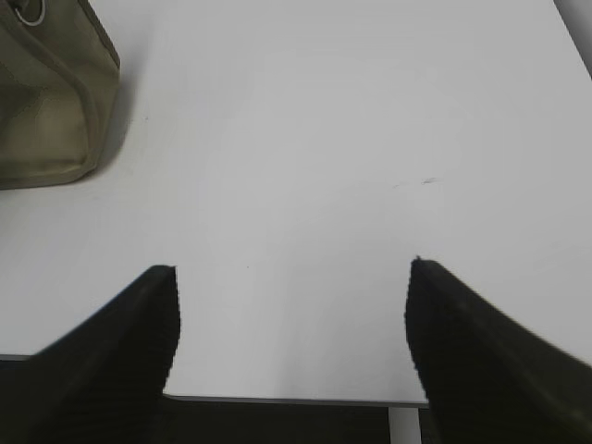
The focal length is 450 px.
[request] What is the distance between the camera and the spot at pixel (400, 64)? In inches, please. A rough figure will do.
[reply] That's 19 in.
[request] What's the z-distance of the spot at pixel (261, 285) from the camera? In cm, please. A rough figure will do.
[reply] Maybe 35 cm.
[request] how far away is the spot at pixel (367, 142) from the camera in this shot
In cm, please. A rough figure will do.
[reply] Maybe 42 cm.
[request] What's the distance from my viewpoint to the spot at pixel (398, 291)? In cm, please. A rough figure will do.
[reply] I'd estimate 34 cm.
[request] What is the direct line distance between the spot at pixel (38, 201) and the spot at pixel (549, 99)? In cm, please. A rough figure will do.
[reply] ~48 cm
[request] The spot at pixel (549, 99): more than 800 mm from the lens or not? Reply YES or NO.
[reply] NO
